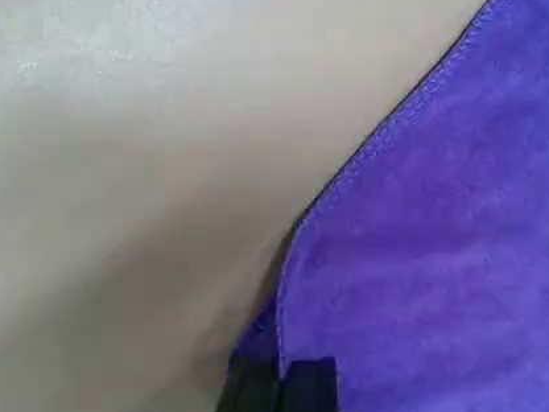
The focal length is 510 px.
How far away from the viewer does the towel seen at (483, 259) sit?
8.2 inches
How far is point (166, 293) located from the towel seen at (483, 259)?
5.1 inches
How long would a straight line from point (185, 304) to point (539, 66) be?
6.6 inches
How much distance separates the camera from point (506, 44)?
7.7 inches
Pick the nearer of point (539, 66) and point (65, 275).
Point (65, 275)
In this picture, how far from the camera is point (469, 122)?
7.8 inches
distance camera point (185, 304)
7.2 inches
